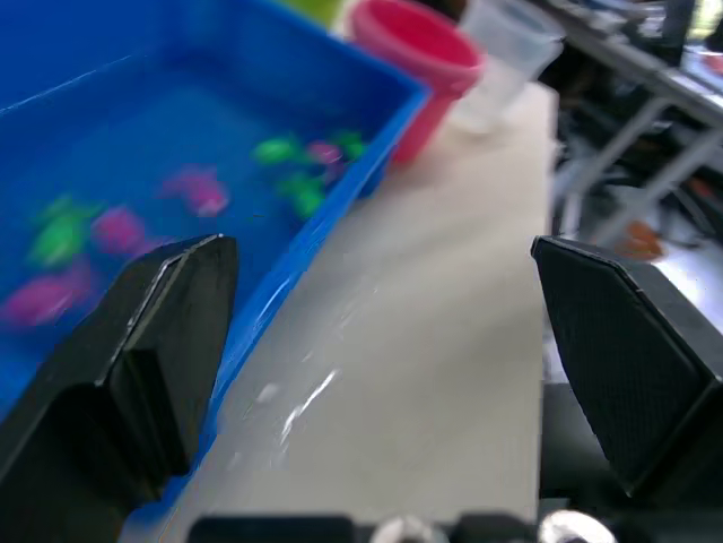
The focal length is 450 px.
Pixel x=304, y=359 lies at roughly 0.240 metres from the camera.
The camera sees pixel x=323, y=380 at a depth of 0.236 metres.
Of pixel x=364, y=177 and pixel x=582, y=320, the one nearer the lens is pixel x=582, y=320.
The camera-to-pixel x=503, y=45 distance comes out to 0.420 metres.
